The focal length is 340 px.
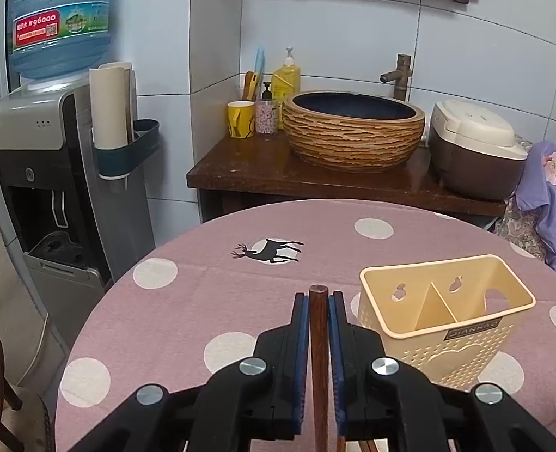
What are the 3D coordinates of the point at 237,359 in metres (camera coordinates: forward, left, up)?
(0.355, 0.049, -0.149)

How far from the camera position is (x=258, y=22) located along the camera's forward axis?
3.168 ft

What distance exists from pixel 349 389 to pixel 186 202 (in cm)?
88.1

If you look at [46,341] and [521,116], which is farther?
[521,116]

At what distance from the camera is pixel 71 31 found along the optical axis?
1.661ft

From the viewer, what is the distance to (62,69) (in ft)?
1.82

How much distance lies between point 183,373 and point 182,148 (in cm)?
62.1

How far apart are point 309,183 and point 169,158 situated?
1.258ft

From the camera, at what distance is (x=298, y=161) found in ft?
2.77

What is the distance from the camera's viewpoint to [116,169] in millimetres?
630

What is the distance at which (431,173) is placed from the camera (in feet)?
2.62

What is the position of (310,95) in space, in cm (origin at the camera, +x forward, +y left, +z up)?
(92.9, -9.0, 38.6)

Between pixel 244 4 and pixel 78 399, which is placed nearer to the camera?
pixel 78 399

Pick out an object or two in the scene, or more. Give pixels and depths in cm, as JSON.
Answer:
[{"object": "chopstick", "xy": [318, 341], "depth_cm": 11.4}]

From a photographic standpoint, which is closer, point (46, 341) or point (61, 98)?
point (61, 98)

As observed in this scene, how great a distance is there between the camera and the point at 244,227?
58.1 cm

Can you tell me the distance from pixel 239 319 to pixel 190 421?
34.2 cm

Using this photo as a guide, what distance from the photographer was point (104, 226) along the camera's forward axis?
71.9 centimetres
